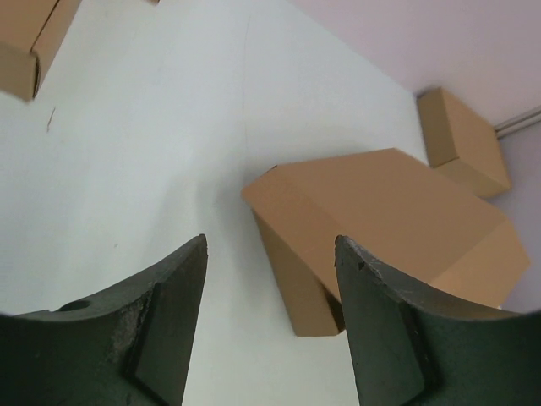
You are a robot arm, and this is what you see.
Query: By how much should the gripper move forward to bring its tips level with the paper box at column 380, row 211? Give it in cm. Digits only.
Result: 13.2
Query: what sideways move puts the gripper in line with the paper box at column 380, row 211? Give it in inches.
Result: right: 4.5
